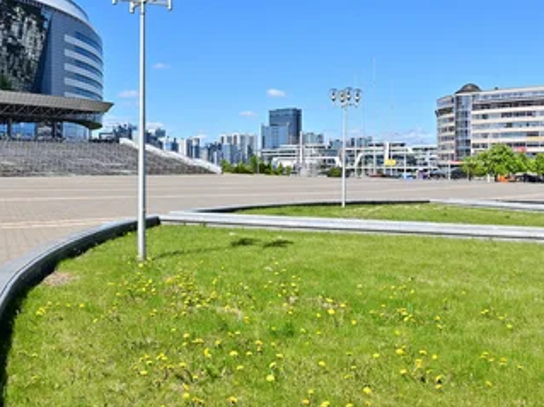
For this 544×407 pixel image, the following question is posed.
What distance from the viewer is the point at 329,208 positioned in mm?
22462

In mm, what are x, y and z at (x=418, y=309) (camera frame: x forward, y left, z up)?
(7369, -1642, -1188)

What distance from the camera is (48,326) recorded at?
635cm

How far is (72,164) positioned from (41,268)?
56.4m

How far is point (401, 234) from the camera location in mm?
14713

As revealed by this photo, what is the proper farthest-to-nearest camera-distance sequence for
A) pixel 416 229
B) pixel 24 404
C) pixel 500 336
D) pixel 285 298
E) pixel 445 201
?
pixel 445 201, pixel 416 229, pixel 285 298, pixel 500 336, pixel 24 404

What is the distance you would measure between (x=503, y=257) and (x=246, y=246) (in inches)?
184

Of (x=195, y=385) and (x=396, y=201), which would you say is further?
(x=396, y=201)

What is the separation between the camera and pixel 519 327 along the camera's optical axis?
676cm

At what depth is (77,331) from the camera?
20.3 feet

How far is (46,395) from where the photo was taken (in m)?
4.53

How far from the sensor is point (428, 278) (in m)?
9.35

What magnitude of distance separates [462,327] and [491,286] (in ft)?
7.73

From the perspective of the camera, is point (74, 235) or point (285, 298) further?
point (74, 235)

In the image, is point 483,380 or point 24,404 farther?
point 483,380

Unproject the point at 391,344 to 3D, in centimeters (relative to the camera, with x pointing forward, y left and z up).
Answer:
(602, -109, -130)

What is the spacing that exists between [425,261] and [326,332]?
5.02m

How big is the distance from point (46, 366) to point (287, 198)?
24575mm

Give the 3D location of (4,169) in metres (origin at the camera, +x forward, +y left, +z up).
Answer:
(54.17, 24.37, 3.06)

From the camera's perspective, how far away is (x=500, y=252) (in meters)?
12.2

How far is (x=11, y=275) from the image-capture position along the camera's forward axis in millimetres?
7871

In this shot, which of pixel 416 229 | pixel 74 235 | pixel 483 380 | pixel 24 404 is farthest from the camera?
pixel 416 229

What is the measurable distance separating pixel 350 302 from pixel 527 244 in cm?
740
